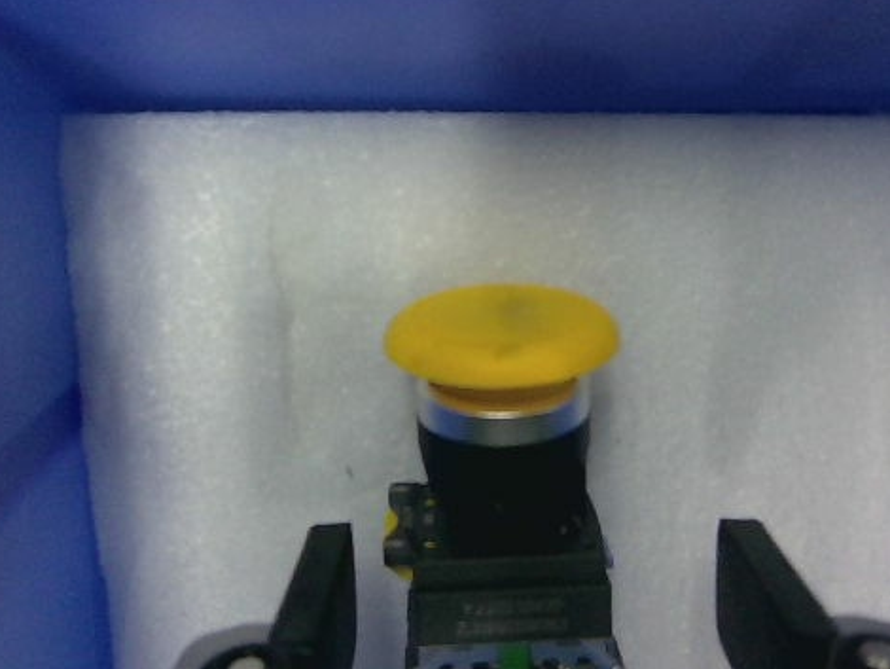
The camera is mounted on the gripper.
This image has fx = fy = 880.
To center the yellow button on the gripper's axis, what sideways and vertical motion is required?
A) left 1 cm, down 5 cm
B) left 1 cm, up 5 cm
=> B)
